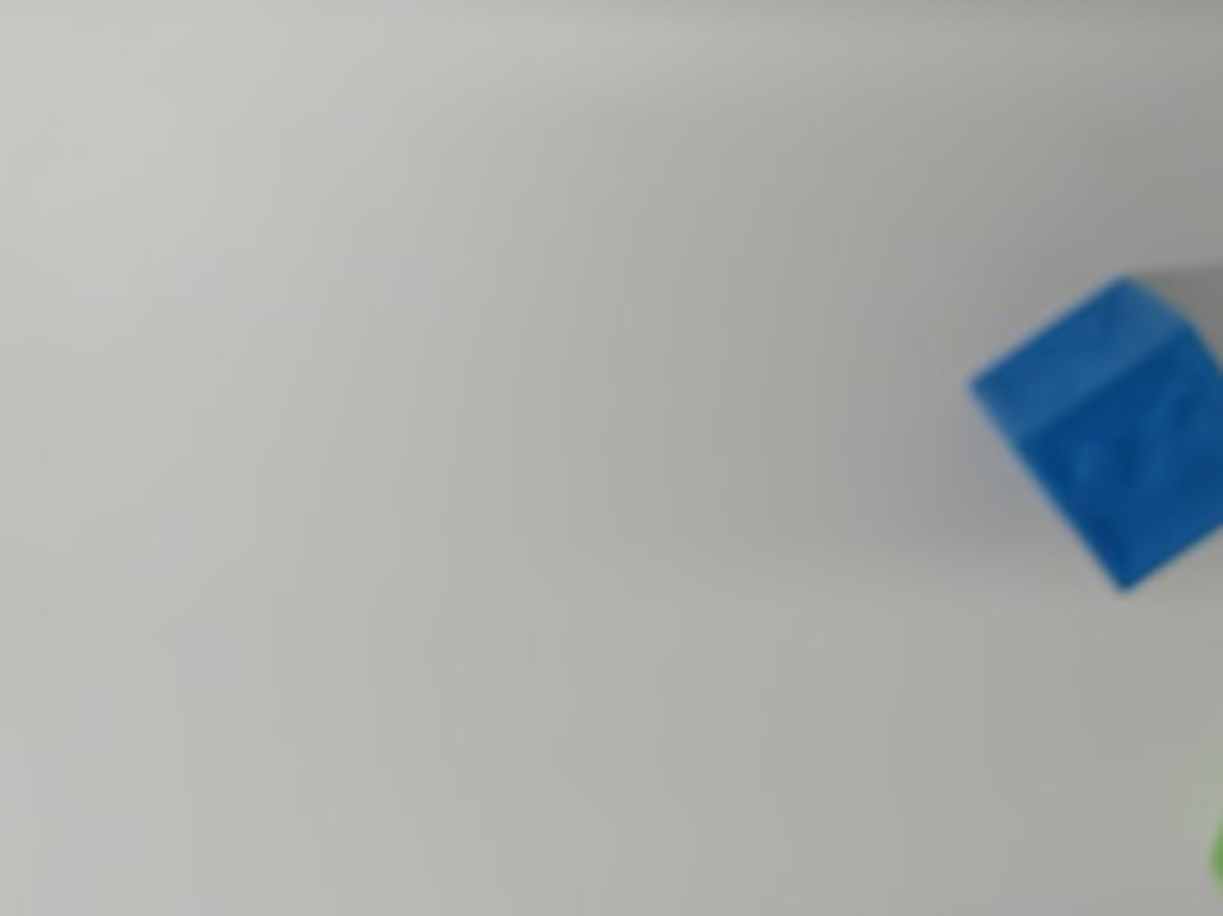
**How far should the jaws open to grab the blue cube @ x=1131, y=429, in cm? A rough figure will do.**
6 cm

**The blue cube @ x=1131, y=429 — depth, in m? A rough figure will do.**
0.42 m

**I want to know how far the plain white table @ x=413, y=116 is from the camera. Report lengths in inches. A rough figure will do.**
18 in

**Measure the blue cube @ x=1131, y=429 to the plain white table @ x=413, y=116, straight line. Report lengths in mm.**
210 mm

